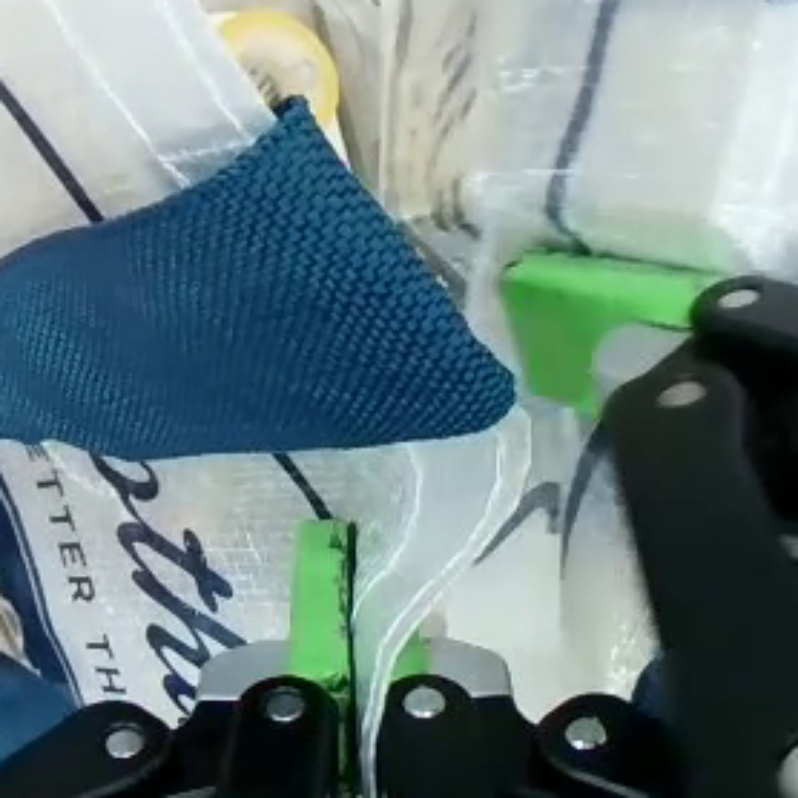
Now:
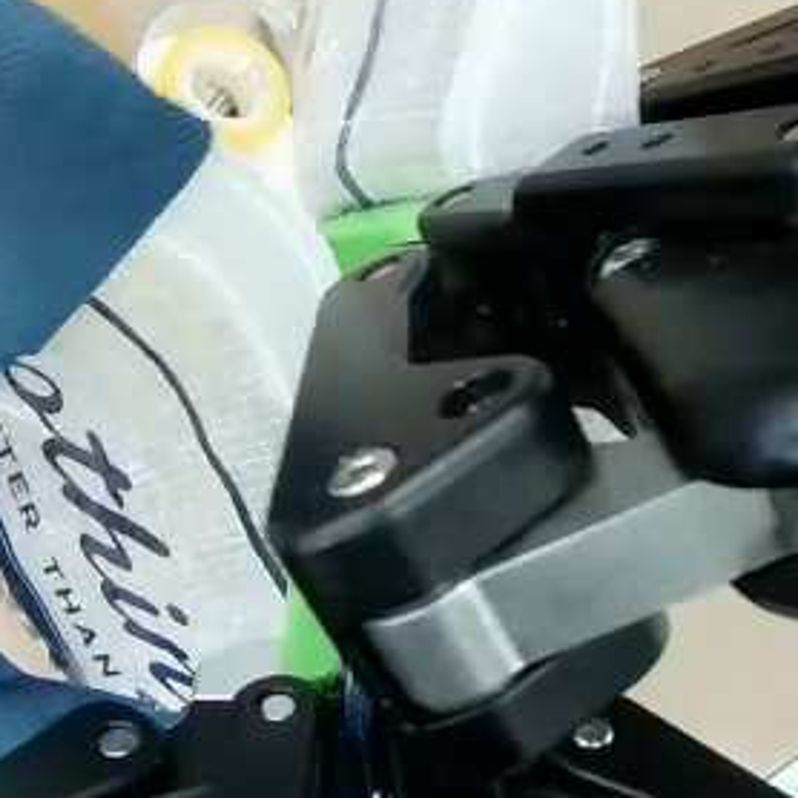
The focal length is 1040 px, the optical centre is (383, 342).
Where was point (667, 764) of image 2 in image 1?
on the gripper
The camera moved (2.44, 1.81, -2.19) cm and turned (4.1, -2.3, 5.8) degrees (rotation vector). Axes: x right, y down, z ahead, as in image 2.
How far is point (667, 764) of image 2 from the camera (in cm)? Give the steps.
Match in image 1: it moves with the camera, so can't triangulate
Depth: about 9.8 cm
